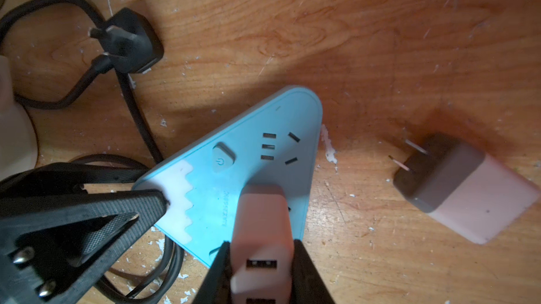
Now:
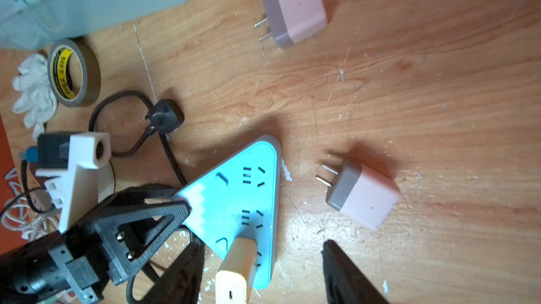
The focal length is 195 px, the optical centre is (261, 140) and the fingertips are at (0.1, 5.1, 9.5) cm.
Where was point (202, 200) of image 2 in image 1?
[188, 188]
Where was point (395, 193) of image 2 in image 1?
[533, 191]
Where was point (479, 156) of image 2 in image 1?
out of view
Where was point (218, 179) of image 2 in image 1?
[220, 152]
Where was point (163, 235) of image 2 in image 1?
[116, 247]
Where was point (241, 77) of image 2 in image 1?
out of view
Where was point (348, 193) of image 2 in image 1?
[455, 186]
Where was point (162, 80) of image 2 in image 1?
out of view
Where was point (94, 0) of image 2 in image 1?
out of view
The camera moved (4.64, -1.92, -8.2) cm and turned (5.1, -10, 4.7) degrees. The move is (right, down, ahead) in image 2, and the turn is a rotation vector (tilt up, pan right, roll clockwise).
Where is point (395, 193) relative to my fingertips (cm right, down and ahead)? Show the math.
Match in image 1: (533, 191)
Lens distortion: small
Without the rotation = (533, 191) rotated by (-5.1, 10, -4.7) degrees = (685, 199)
Shift in x = 685 − 395 = 290 px
Pixels from centre = 685 − 261 = 424 px
Depth = (focal length × move right − pixels from centre × move ahead) ÷ shift = (195 × 4.64 − 424 × (-8.2)) ÷ 290 = (904.8 − (-3476.8)) ÷ 290 = 4381.6 ÷ 290 = 15.1 cm
Right of the camera ≈ 10.4 cm
Down from the camera ≈ 3.8 cm
Offset = (right, down, depth) − fingertips = (10.4, 3.8, 15.1) − (0.1, 5.1, 9.5) = (10.3, -1.3, 5.6) cm
Between the fingers? no
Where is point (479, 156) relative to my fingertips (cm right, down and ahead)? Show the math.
Match in image 1: out of view, so can't triangulate
Depth by eye ≈ 14.7 cm
Right of the camera = (x − centre x) × depth ÷ focal length = (479 − 261) × 14.7 ÷ 195 = 16.4 cm
Down from the camera = (y − centre y) × depth ÷ focal length = (156 − 140) × 14.7 ÷ 195 = 1.2 cm
Offset = (right, down, depth) − fingertips = (16.4, 1.2, 14.7) − (0.1, 5.1, 9.5) = (16.3, -3.9, 5.2) cm
Between the fingers? no
